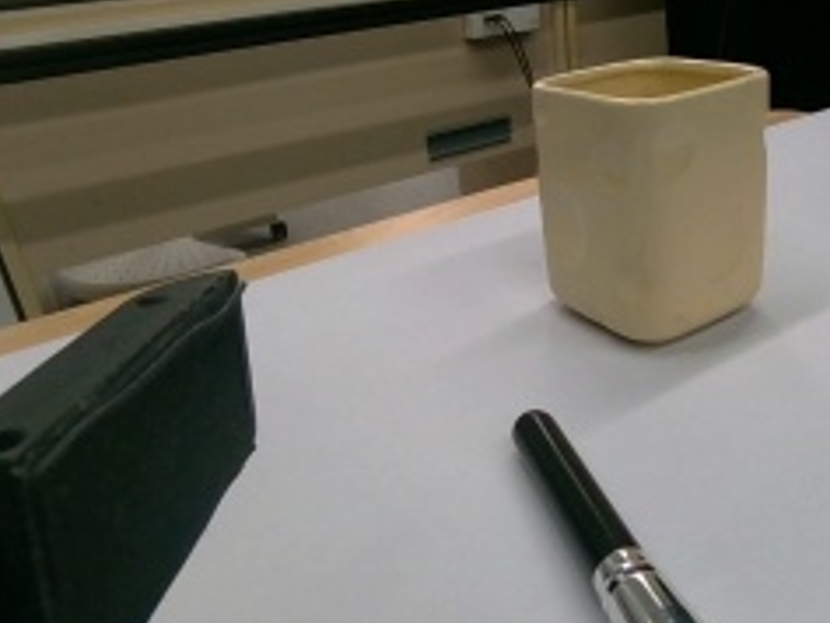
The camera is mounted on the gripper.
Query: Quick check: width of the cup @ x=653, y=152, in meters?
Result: 0.099 meters
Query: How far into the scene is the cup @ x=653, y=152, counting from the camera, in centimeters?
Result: 29.5 centimeters
